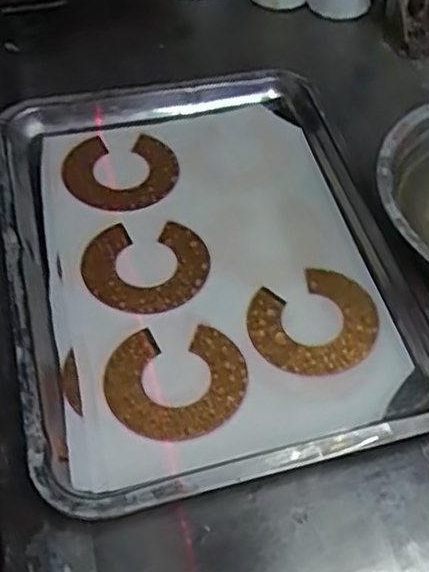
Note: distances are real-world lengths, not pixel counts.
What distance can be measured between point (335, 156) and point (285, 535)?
1.030 ft

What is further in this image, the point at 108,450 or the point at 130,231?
the point at 130,231

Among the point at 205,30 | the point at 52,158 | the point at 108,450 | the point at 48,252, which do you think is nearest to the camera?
the point at 108,450

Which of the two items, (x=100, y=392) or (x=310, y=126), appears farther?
(x=310, y=126)

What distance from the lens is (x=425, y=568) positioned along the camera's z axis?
34.8 cm

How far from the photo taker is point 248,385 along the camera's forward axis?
0.419 m

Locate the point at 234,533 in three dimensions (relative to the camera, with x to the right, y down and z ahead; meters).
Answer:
(0.011, 0.134, 0.363)

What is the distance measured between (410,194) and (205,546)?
290 millimetres

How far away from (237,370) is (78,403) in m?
0.097

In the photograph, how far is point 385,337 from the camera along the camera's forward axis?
43.0 cm

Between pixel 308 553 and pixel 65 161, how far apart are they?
34.3cm

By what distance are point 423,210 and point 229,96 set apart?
19.8 centimetres

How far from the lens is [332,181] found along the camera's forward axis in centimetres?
53.1

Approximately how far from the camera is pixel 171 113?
1.903 ft

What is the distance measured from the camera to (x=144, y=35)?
0.730m

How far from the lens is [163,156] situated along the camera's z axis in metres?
0.553

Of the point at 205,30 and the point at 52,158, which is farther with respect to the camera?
the point at 205,30

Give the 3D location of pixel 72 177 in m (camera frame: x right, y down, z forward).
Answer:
(-0.104, -0.080, 0.535)

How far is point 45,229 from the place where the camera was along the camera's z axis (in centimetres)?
49.9

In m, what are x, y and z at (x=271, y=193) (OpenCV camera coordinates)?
(0.044, -0.071, 0.533)

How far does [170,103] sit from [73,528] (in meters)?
0.353

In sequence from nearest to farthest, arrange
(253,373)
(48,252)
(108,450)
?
(108,450)
(253,373)
(48,252)

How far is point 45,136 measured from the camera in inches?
22.50
